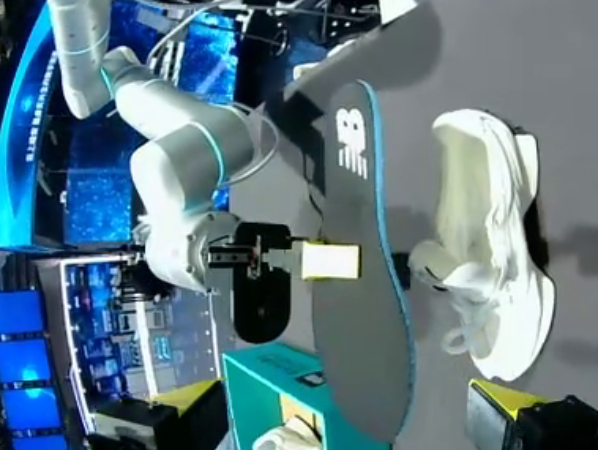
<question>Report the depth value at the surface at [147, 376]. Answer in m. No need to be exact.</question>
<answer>5.0m</answer>
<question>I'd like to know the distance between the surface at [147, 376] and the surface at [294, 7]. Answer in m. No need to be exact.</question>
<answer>5.7m</answer>
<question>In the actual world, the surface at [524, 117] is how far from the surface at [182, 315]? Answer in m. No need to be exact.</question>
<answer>4.8m</answer>
